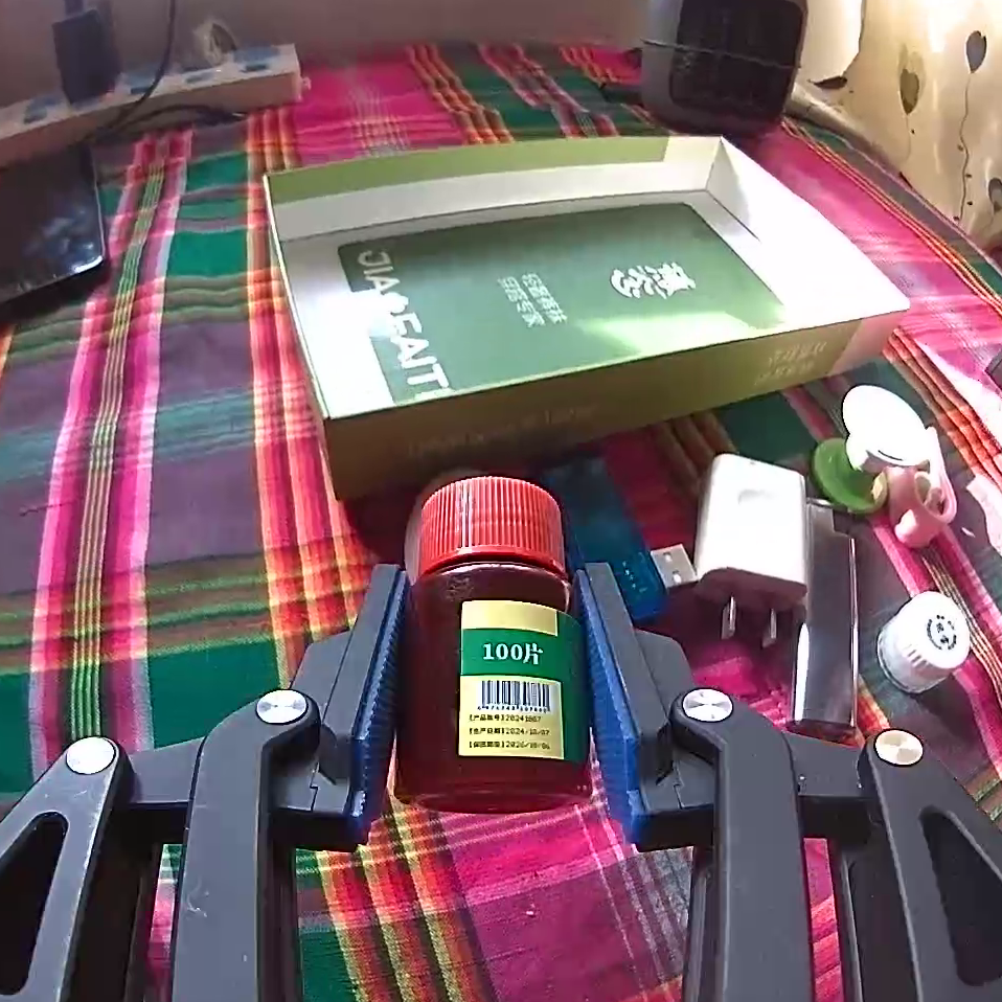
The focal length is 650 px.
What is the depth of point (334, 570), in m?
0.170
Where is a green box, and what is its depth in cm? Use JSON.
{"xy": [485, 303], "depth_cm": 24.7}
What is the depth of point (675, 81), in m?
0.383
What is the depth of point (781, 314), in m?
0.265
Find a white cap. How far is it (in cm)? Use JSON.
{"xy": [927, 638], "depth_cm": 14.7}
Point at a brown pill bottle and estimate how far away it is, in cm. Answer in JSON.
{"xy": [491, 732], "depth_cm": 8.3}
